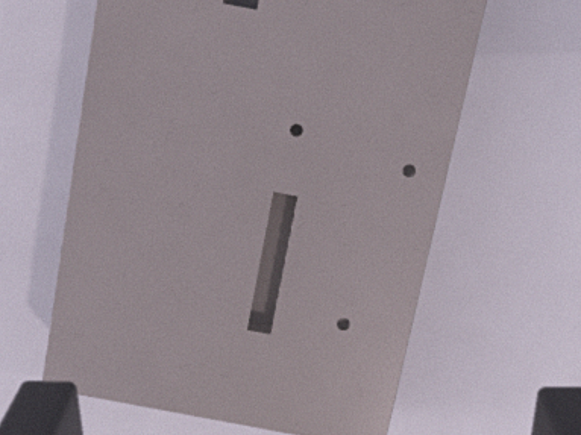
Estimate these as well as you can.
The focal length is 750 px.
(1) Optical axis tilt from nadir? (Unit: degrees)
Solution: 13
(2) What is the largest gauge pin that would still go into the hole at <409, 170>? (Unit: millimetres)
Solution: 4
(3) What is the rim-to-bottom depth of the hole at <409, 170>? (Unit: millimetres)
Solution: 4
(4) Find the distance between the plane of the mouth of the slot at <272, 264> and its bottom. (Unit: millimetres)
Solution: 7
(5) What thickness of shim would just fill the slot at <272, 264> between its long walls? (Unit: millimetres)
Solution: 8
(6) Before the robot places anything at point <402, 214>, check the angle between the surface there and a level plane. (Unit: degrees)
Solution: 0
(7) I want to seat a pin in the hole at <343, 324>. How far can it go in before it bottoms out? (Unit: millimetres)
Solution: 3
